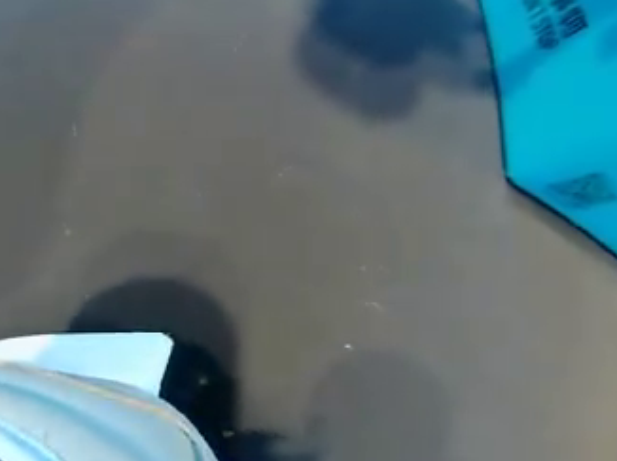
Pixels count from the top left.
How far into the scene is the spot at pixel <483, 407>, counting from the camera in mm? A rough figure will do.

194

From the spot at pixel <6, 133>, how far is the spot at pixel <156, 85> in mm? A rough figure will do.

72

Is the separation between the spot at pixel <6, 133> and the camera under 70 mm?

no

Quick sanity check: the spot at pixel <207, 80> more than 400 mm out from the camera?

no

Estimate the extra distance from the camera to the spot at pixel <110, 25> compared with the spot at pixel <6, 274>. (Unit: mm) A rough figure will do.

40

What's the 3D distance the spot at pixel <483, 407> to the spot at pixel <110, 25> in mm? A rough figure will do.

283

